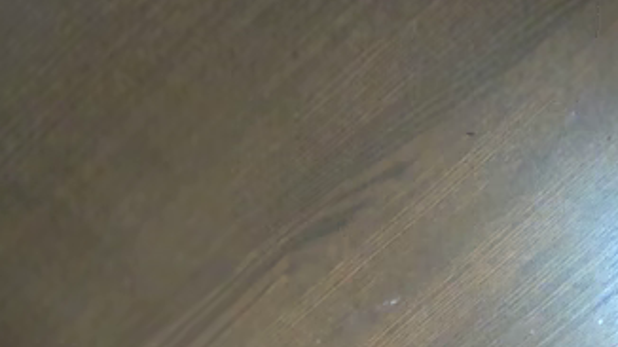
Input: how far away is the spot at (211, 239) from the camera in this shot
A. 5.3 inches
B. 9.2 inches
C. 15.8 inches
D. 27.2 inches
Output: C. 15.8 inches
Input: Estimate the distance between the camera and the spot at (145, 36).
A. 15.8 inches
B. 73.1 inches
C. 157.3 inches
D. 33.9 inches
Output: A. 15.8 inches
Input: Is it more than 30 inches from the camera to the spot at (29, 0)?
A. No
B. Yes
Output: A. No
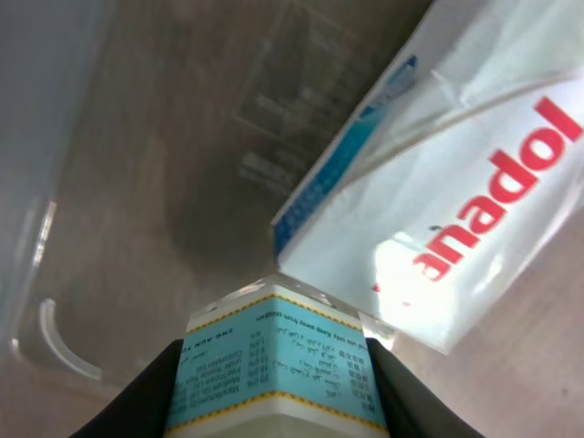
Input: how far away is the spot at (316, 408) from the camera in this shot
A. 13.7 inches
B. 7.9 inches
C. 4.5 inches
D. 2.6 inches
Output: D. 2.6 inches
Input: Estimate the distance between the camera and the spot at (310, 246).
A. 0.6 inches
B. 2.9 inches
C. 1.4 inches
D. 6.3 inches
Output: B. 2.9 inches
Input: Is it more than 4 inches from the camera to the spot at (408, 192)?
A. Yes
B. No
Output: B. No
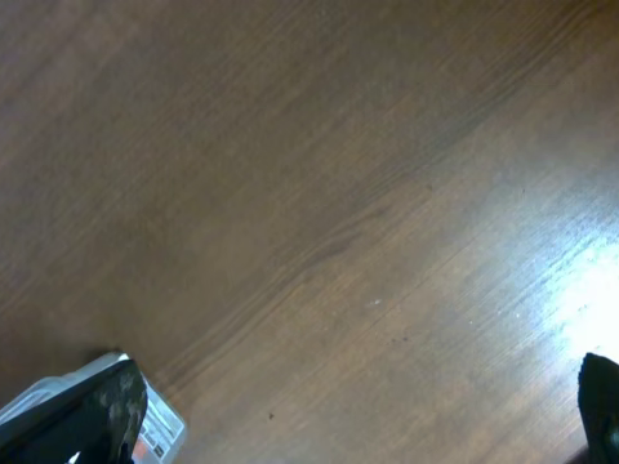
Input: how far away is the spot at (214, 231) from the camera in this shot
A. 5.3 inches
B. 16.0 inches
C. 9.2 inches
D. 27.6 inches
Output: B. 16.0 inches
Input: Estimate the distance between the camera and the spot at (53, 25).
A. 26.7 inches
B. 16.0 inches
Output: B. 16.0 inches
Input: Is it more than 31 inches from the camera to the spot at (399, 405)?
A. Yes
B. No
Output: B. No
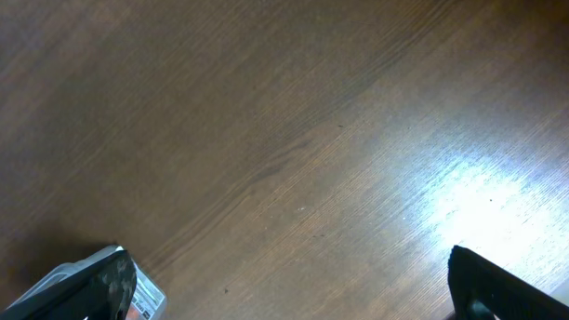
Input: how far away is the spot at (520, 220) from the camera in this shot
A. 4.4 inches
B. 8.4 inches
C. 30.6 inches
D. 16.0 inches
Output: D. 16.0 inches
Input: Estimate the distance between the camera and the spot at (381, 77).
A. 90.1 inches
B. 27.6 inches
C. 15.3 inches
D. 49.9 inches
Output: C. 15.3 inches
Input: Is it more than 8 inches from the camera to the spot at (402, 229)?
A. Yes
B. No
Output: A. Yes
